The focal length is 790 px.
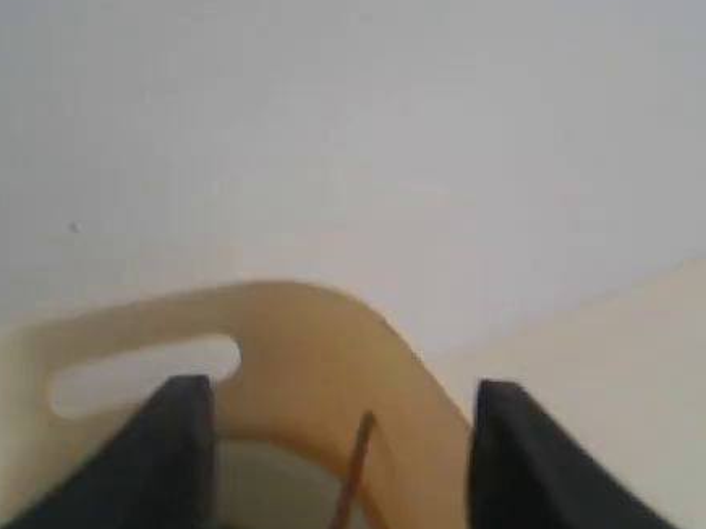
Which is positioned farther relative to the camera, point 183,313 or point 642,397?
point 642,397

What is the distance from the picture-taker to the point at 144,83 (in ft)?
0.988

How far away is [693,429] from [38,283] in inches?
14.27

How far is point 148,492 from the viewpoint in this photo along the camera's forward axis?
85 mm

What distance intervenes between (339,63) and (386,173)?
0.230 feet

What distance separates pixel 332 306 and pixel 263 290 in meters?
0.030

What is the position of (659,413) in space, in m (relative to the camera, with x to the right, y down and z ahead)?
(0.179, 0.086, 0.475)

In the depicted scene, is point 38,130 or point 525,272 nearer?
point 38,130

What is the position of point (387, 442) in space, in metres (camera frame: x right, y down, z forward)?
(0.014, 0.069, 0.316)

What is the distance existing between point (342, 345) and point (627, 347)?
0.269 metres

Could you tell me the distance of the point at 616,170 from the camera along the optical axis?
1.640 ft

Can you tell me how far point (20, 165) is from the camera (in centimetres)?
29.3

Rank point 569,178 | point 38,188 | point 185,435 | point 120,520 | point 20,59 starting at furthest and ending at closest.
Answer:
point 569,178 → point 38,188 → point 20,59 → point 185,435 → point 120,520

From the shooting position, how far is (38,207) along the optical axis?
30.5 cm

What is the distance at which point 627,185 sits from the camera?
20.27 inches

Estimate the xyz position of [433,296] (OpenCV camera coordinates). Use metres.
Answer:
(0.047, 0.019, 0.467)

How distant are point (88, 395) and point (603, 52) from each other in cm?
31.6

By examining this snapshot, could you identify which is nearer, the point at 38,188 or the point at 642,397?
the point at 38,188

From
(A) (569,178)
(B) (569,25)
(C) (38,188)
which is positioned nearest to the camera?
(C) (38,188)

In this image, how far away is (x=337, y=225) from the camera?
396 mm

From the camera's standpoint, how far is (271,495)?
14.39 inches

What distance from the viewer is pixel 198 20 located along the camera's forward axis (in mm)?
299

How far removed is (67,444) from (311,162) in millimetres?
159
